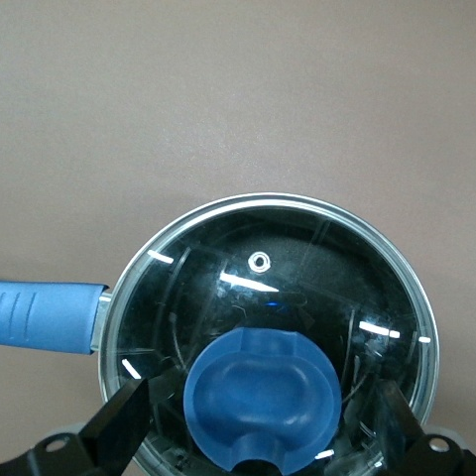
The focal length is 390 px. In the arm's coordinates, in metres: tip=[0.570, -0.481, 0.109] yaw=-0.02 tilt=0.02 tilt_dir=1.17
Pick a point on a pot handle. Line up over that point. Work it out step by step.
Pot handle: at (45, 316)
Going straight down, the gripper lands at: (263, 387)
Gap right in the image ≈ -0.119 m
Gap up in the image ≈ 0.023 m
Image right, in the arm's axes = (cos(yaw), sin(yaw)) = (cos(-0.02), sin(-0.02)) = (1.000, -0.020)
Image up, in the arm's axes = (-sin(yaw), cos(yaw)) = (0.020, 1.000)
Move = gap right × image right + gap up × image up = -0.119 × (1.000, -0.020) + 0.023 × (0.020, 1.000) = (-0.119, 0.025) m
Target = tip + move = (0.570, -0.481) + (-0.119, 0.025) = (0.451, -0.456) m
Length of the move = √((-0.119)² + 0.025²) = 0.122 m
Lined up before the move (within 0.02 m)? 0.122 ≥ 0.02, so no
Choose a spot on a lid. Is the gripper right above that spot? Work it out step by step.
Lid: at (288, 263)
Going straight down, the gripper lands at: (263, 387)
Gap right in the image ≈ 0.011 m
Gap up in the image ≈ 0.050 m
Image right, in the arm's axes = (cos(yaw), sin(yaw)) = (cos(-0.02), sin(-0.02)) = (1.000, -0.020)
Image up, in the arm's axes = (-sin(yaw), cos(yaw)) = (0.020, 1.000)
Move = gap right × image right + gap up × image up = 0.011 × (1.000, -0.020) + 0.050 × (0.020, 1.000) = (0.012, 0.050) m
Target = tip + move = (0.570, -0.481) + (0.012, 0.050) = (0.582, -0.431) m
Length of the move = √(0.012² + 0.050²) = 0.051 m
Lined up (within 0.02 m)? 0.051 ≥ 0.02, so no
